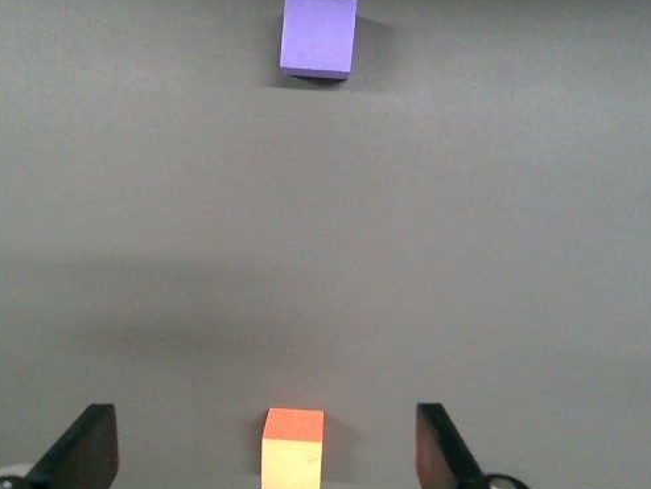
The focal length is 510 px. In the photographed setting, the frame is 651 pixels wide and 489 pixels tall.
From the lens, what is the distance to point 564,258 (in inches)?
20.89

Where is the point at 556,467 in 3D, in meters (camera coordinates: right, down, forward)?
(0.252, 0.244, 0.576)

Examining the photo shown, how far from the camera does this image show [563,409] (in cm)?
56.2

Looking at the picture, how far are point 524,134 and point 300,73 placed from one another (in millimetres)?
225

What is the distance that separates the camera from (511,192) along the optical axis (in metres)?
0.518

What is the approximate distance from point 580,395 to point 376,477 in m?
0.237

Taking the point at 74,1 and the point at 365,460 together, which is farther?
the point at 365,460

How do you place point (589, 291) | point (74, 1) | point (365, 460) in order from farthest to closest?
point (365, 460)
point (589, 291)
point (74, 1)

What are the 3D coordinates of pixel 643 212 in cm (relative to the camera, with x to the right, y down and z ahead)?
(31.2, -3.2, 52.1)

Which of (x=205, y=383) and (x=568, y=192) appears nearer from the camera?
(x=568, y=192)

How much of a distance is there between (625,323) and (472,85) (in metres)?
0.290

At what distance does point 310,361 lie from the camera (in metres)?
0.556

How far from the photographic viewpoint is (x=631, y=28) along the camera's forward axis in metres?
0.488

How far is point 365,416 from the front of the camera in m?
0.567

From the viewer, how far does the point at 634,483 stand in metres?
0.578

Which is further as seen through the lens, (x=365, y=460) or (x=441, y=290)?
(x=365, y=460)

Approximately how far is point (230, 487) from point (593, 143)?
535mm

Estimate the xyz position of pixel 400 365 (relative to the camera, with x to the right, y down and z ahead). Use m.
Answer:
(0.080, 0.130, 0.555)

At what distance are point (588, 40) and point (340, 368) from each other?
0.403 metres

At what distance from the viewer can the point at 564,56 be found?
0.493 meters

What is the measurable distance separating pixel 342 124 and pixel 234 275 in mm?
191

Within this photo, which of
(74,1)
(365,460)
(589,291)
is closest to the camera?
(74,1)

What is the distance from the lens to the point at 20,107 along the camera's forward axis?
1.660 feet
